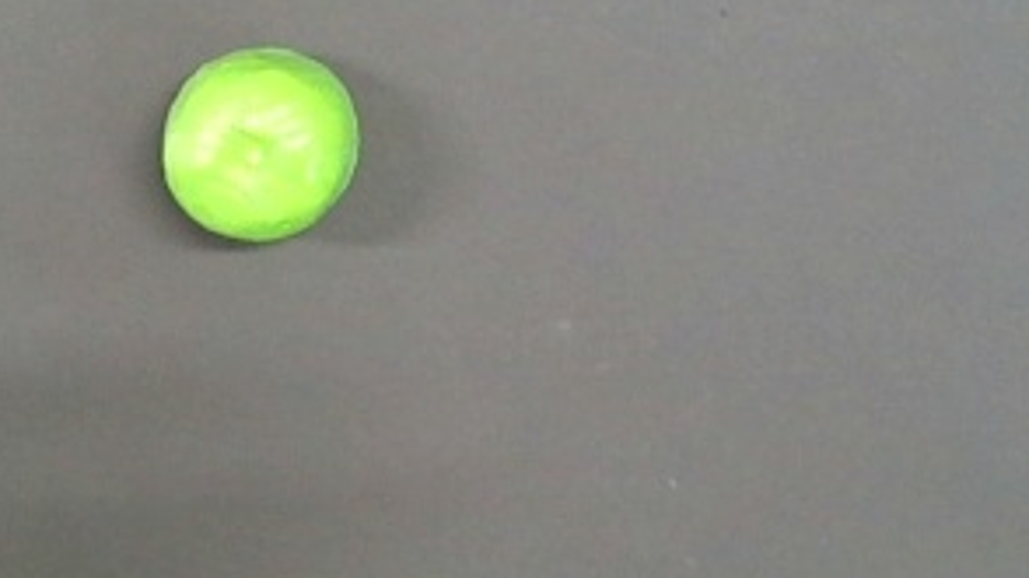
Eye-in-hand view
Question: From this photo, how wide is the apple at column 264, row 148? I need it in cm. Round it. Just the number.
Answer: 8

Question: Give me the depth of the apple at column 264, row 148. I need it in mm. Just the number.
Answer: 509

